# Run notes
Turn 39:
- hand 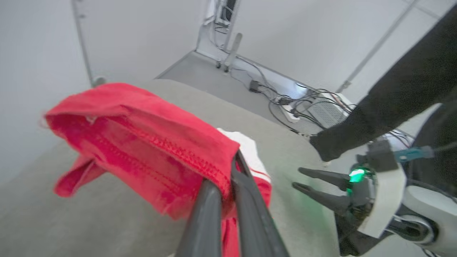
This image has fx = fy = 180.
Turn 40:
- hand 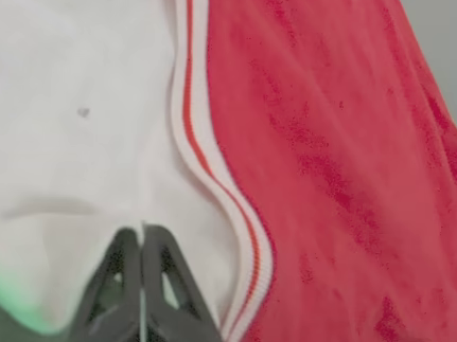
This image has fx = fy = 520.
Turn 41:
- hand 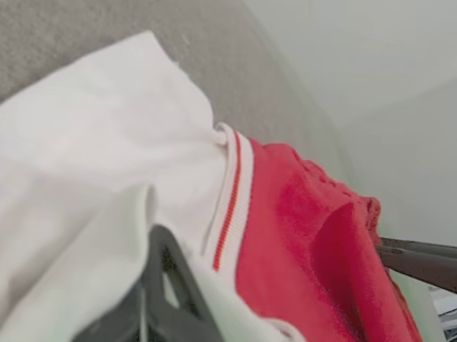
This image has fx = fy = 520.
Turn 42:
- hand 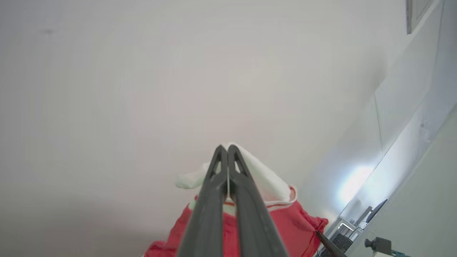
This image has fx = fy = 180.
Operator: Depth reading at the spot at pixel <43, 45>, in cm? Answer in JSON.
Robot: {"value_cm": 18.6}
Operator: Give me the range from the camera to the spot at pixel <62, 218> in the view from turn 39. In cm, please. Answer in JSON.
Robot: {"value_cm": 19.7}
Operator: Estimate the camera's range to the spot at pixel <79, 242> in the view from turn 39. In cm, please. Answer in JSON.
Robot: {"value_cm": 18.6}
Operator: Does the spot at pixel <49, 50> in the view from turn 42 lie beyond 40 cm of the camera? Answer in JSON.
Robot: {"value": false}
